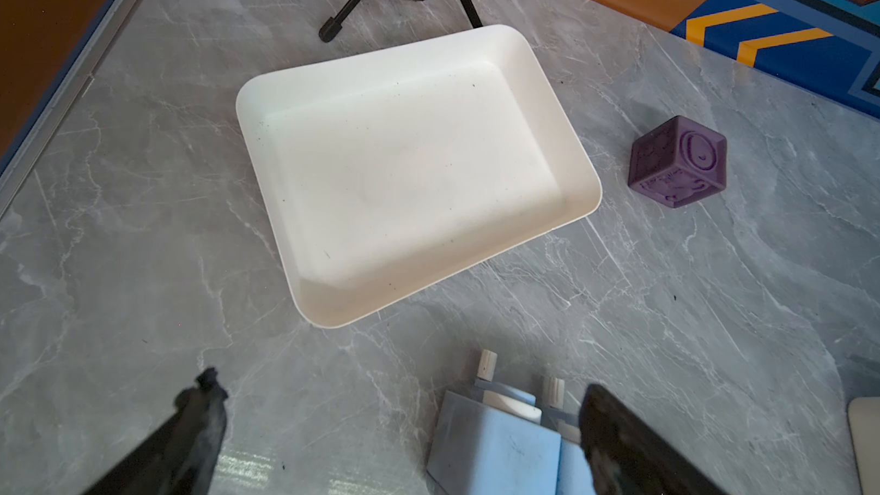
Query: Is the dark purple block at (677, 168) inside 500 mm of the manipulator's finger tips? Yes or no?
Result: Yes
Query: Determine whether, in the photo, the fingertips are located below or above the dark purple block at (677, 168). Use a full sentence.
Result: The fingertips appear below the dark purple block at (677, 168) in the photo.
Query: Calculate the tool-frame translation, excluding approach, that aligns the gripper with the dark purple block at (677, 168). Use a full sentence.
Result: The alignment correction needed for the dark purple block at (677, 168) in gripper coordinates is 247 mm right and 40 mm down.
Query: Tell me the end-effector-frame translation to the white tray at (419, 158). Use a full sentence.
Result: The TCP reaches the white tray at (419, 158) after a tool-frame translation of 11 mm right, 33 mm down and 253 mm forward.
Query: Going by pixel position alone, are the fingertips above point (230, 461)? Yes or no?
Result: Yes.
